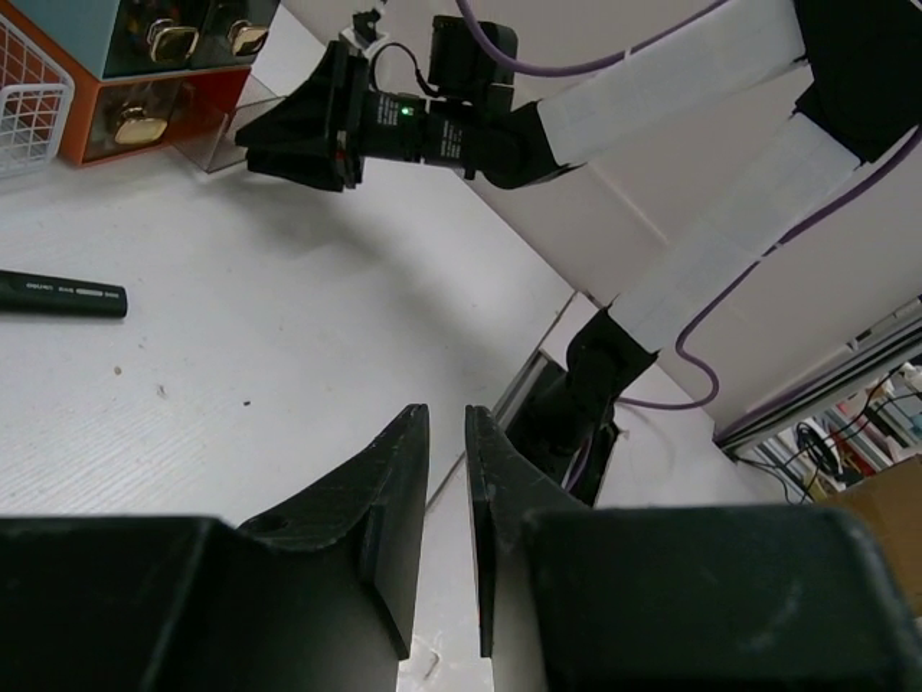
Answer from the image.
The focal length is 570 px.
What's the forward offset of the teal drawer box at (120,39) from the fingertips along the tool axis, in centimetres? Digits only.
30.1
Would you say the teal drawer box is left or right of the gripper?
left
